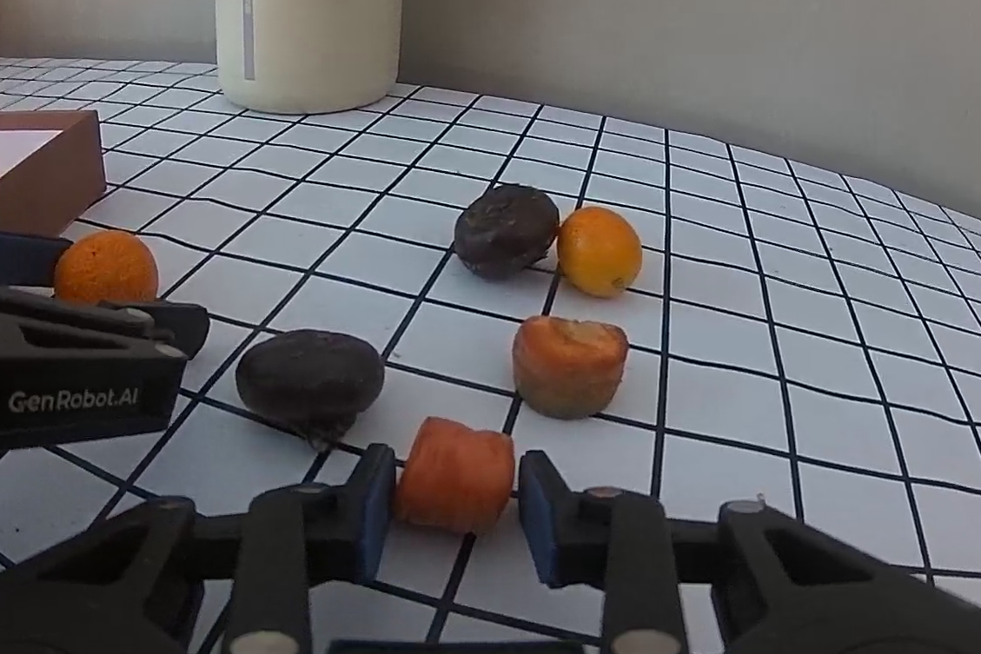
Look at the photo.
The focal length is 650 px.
Suppose you list the objects from nearest to farthest relative to the camera. Is the brown carrot stub seen at (456, 479) listed later than the small orange seen at (596, 248)?
[a] yes
[b] no
Answer:
b
Which of the small orange seen at (596, 248) or the brown carrot stub seen at (456, 479) has the larger y coordinate if y increases upward in the image?
[a] the small orange
[b] the brown carrot stub
Answer:
a
Suppose a depth sensor's output is colored so far things are bright and near things are dark. Which of the brown carrot stub seen at (456, 479) or the small orange seen at (596, 248) shows up brighter?
[a] the brown carrot stub
[b] the small orange
Answer:
b
If objects in the photo were listed from top to bottom, which of the small orange seen at (596, 248) or the brown carrot stub seen at (456, 479) would come later?
[a] the brown carrot stub
[b] the small orange
Answer:
a
